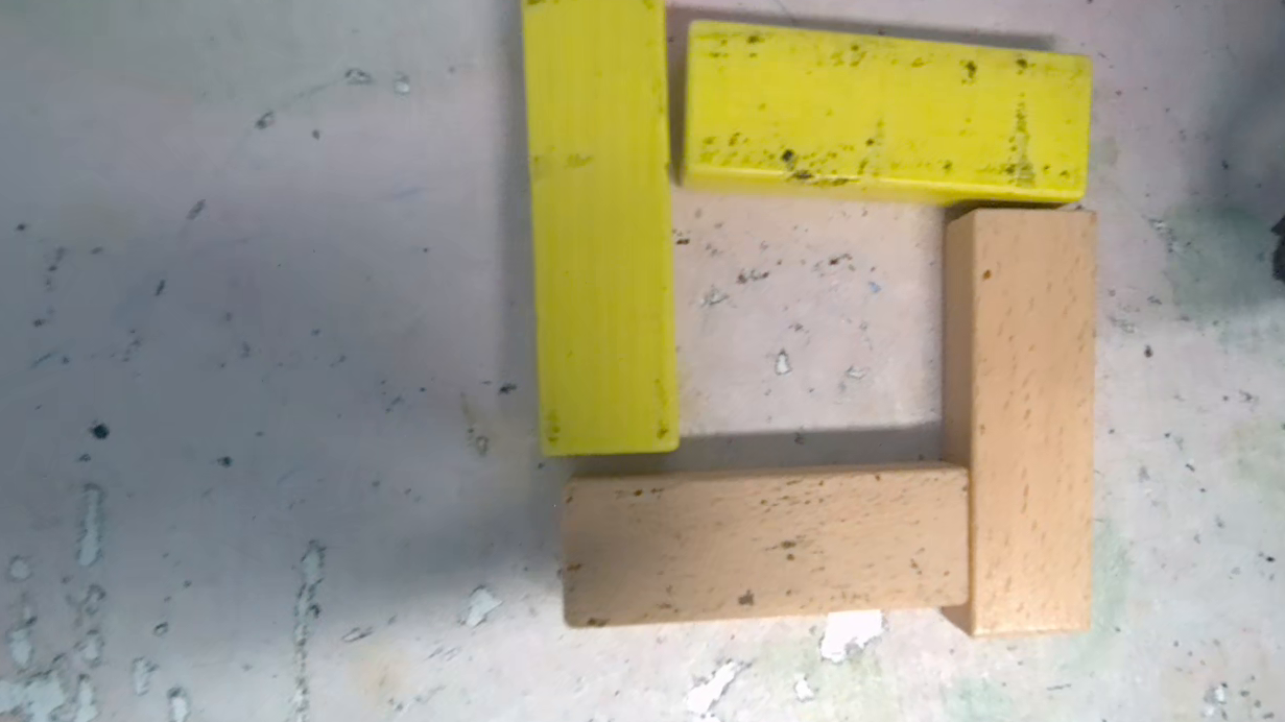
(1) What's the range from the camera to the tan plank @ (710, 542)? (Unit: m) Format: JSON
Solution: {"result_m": 0.149}
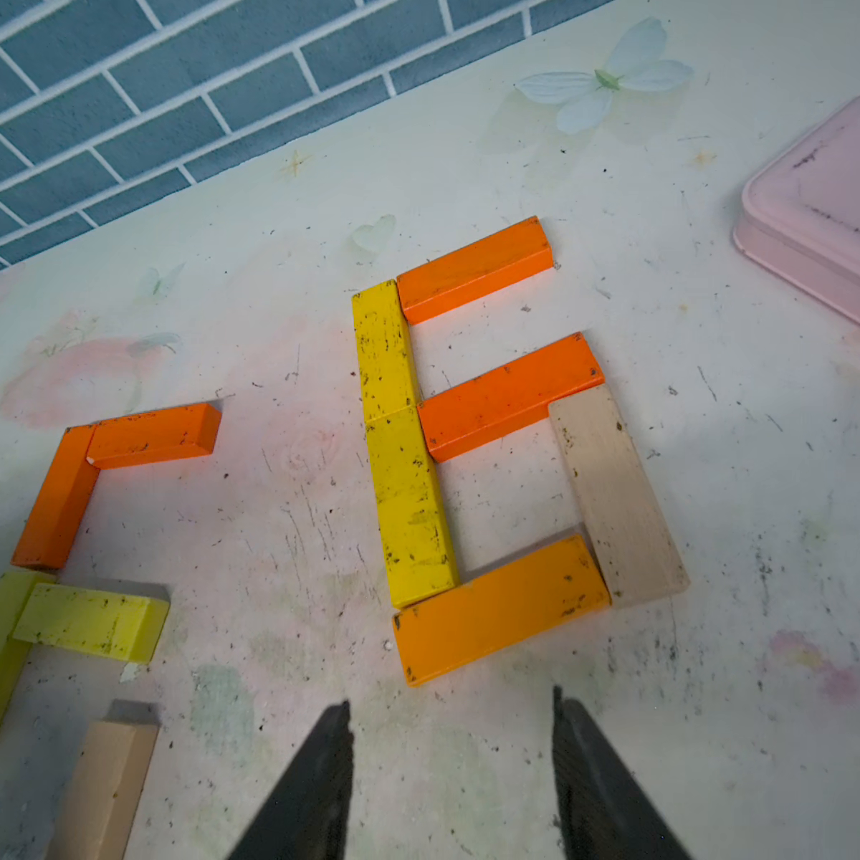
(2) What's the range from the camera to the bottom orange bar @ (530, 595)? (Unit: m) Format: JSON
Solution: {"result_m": 0.195}
